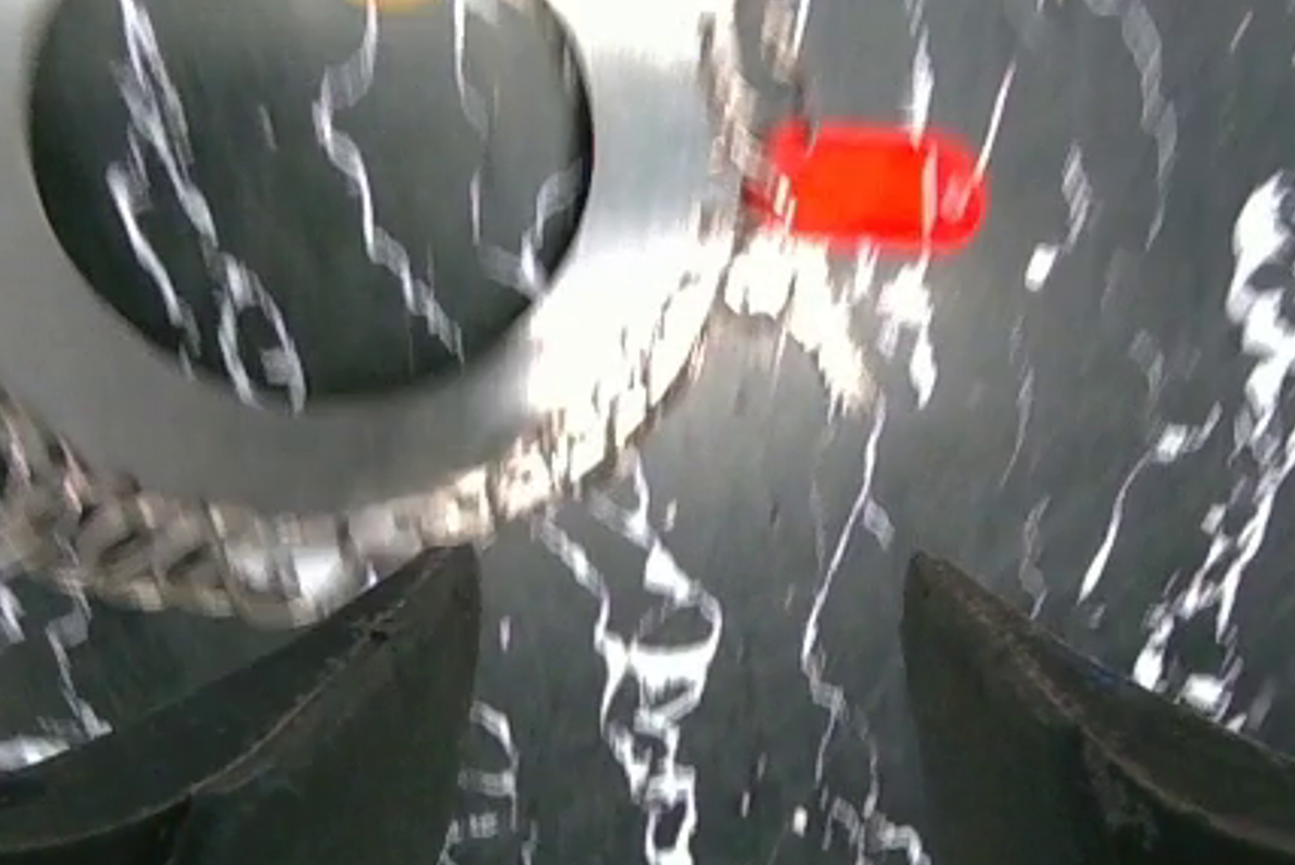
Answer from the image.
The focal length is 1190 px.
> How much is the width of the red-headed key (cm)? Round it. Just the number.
2
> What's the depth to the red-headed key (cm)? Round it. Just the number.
22
